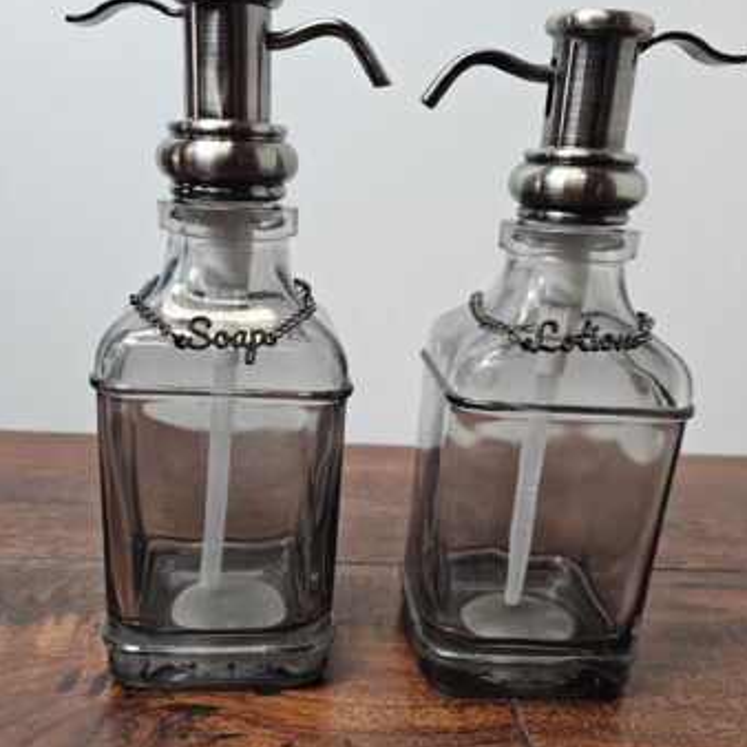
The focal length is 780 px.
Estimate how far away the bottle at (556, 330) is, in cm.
26.6
